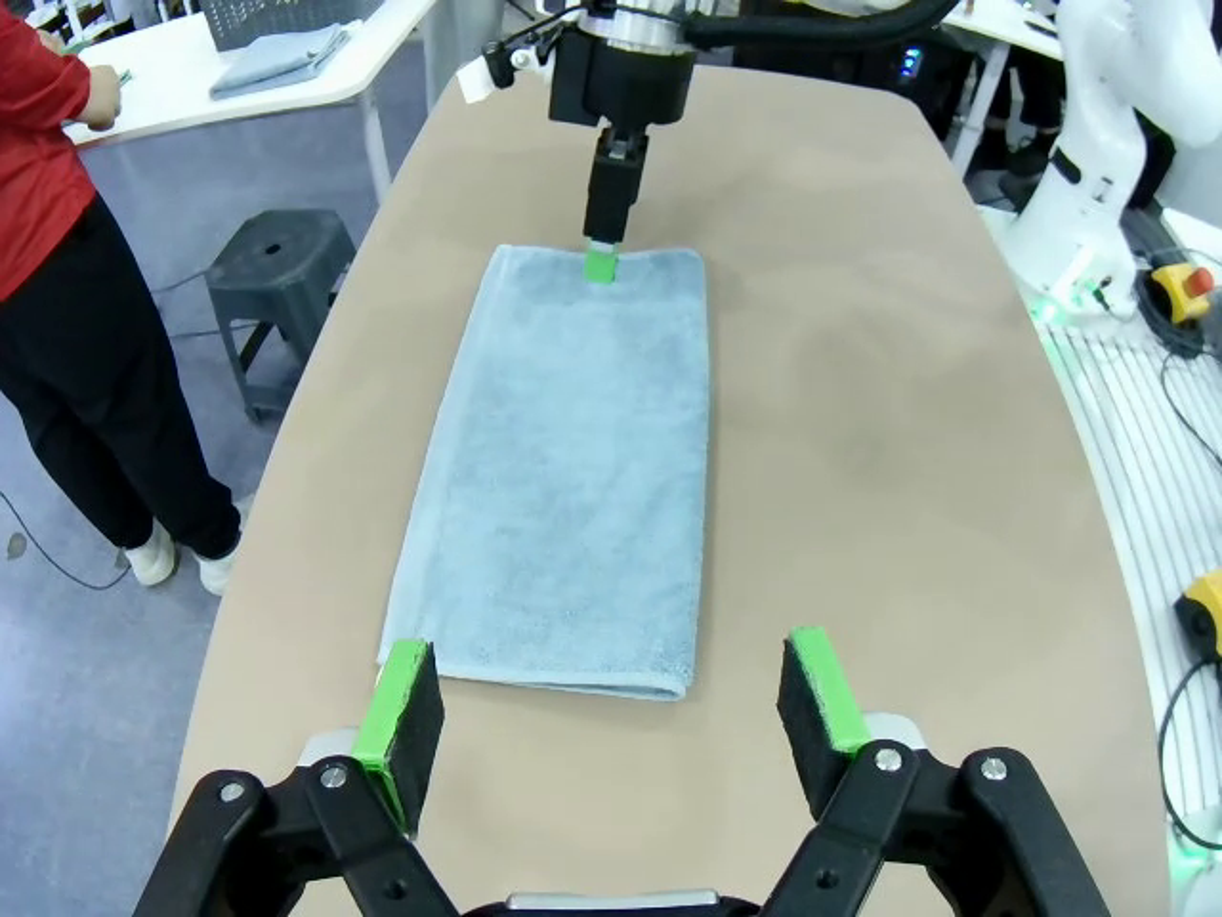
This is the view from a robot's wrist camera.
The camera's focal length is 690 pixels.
Weighing the towel against the folded cloth for camera distance, the nearer is the towel.
The towel is roughly 0.176 meters across.
Measured in 3D, the distance from the folded cloth located at (283, 63) to the towel located at (564, 480) is 0.766 meters.
